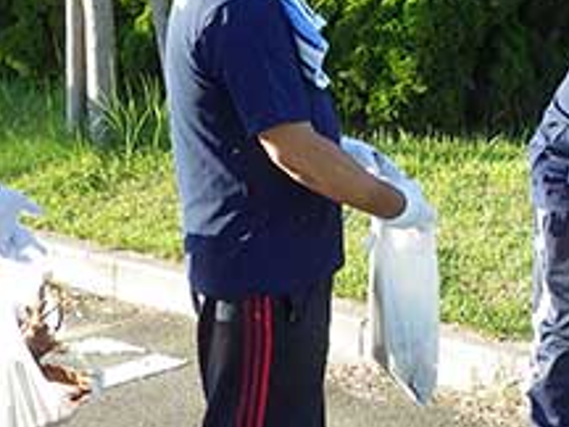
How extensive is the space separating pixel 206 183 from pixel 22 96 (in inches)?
243

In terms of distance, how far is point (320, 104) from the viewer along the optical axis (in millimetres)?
3544

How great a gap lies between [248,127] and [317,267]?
0.38 meters

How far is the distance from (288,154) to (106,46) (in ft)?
16.5

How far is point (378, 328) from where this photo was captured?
4002 millimetres

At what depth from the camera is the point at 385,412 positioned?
17.4 feet

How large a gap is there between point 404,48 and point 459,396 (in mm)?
2883

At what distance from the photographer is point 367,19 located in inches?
316

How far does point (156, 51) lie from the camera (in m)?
8.81

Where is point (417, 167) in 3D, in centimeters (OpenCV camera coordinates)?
(58, -20, 756)

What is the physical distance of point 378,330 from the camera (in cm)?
401

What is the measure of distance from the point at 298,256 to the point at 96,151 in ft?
15.4

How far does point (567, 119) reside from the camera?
434cm

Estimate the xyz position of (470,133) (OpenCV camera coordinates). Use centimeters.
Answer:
(90, -39, 836)

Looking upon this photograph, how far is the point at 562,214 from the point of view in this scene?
4.33 m

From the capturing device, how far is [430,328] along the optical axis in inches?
156

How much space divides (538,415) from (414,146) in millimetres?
3500

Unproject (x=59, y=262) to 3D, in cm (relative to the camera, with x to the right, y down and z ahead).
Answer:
(-88, 19, 699)
